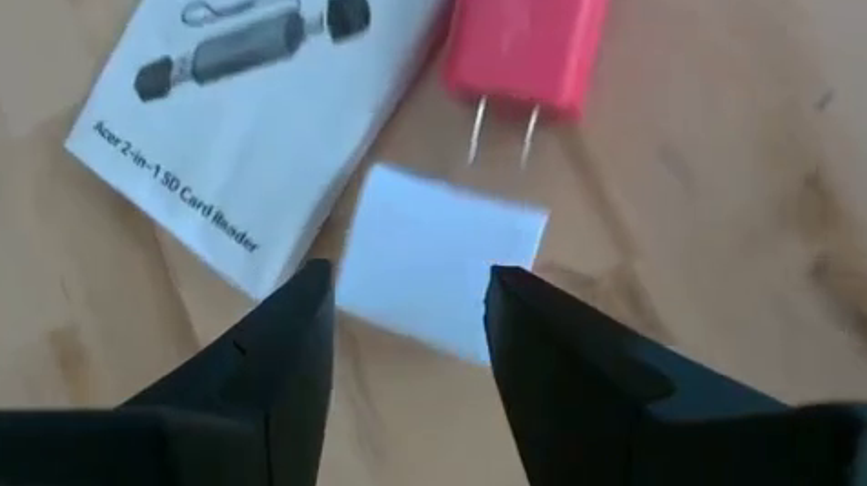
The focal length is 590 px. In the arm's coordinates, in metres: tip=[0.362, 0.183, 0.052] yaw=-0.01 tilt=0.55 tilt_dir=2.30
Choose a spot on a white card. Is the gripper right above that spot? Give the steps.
White card: at (436, 232)
Spot straight below the gripper: (457, 264)
Error right in the image ≈ -0.006 m
Error up in the image ≈ 0.008 m
Image right, in the arm's axes = (cos(yaw), sin(yaw)) = (cos(-0.01), sin(-0.01)) = (1.000, -0.010)
Image up, in the arm's axes = (-sin(yaw), cos(yaw)) = (0.010, 1.000)
Move = error right × image right + error up × image up = -0.006 × (1.000, -0.010) + 0.008 × (0.010, 1.000) = (-0.006, 0.008) m
New position = tip + move = (0.362, 0.183) + (-0.006, 0.008) = (0.356, 0.191) m
Distance to move = √((-0.006)² + 0.008²) = 0.010 m
Lined up (within 0.02 m)? 0.010 < 0.02, so yes
